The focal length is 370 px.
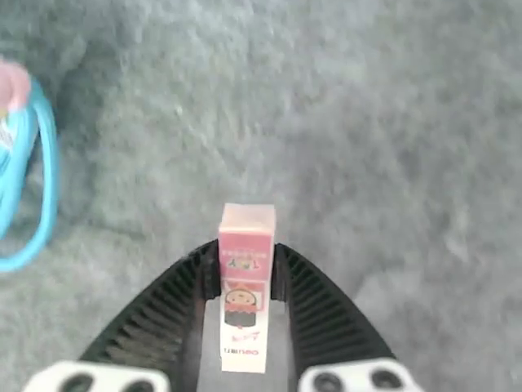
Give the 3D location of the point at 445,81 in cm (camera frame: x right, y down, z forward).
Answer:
(8.1, -5.2, 16.7)

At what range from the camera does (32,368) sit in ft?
0.616

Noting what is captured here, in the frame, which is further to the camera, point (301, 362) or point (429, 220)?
point (429, 220)

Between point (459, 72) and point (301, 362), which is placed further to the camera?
point (459, 72)

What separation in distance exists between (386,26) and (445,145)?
60mm

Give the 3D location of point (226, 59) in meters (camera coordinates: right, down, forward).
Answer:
(-0.018, -0.060, 0.161)

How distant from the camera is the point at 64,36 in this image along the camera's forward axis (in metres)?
0.157

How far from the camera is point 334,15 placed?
0.160m

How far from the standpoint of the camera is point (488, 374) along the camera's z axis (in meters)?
0.197

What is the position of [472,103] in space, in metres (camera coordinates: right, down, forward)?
(0.094, -0.042, 0.170)

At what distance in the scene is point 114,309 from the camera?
0.599ft

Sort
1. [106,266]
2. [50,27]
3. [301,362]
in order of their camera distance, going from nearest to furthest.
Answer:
[301,362]
[50,27]
[106,266]

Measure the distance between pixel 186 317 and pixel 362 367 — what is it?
0.045m

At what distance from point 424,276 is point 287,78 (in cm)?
11.8

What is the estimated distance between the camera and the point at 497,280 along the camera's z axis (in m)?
0.187

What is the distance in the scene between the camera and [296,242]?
0.587 ft

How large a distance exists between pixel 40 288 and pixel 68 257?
0.072ft

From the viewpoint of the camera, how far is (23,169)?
162 millimetres

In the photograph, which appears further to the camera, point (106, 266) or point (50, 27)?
point (106, 266)

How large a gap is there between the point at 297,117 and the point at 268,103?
0.015m

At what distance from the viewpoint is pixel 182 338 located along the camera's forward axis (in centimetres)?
8.8

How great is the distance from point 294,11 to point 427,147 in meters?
0.086

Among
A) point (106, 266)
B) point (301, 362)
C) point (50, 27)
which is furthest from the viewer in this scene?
point (106, 266)
